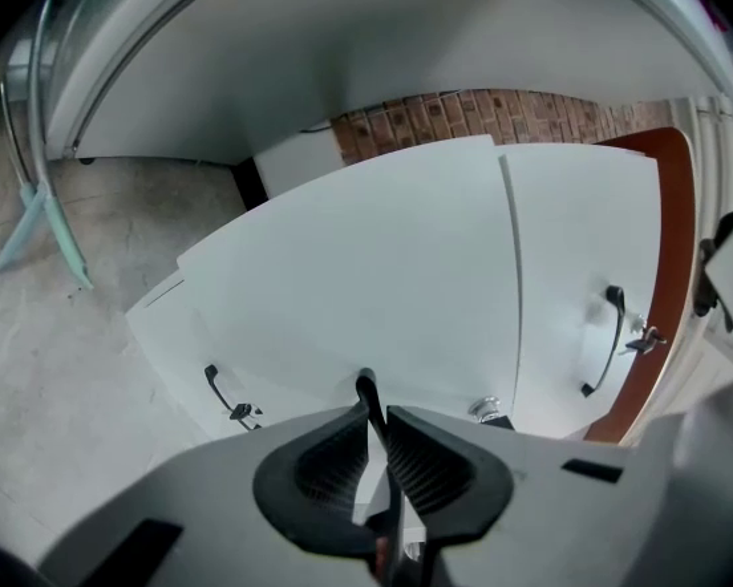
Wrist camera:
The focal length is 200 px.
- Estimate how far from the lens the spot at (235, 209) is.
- It's 54.3 centimeters away.
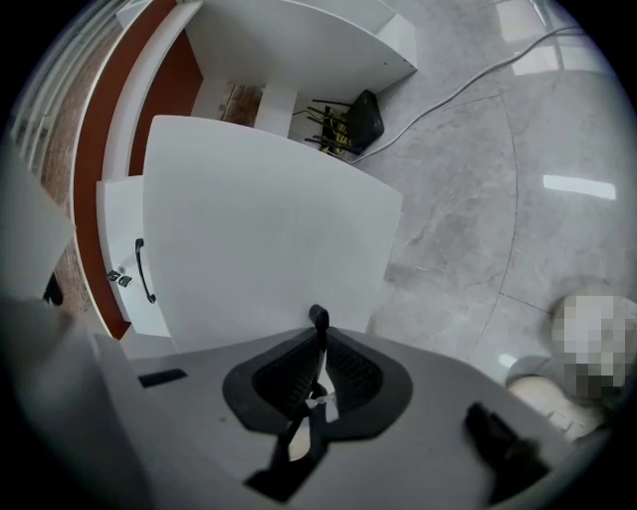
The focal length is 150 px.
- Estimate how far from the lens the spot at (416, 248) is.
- It's 33.3 centimeters away.
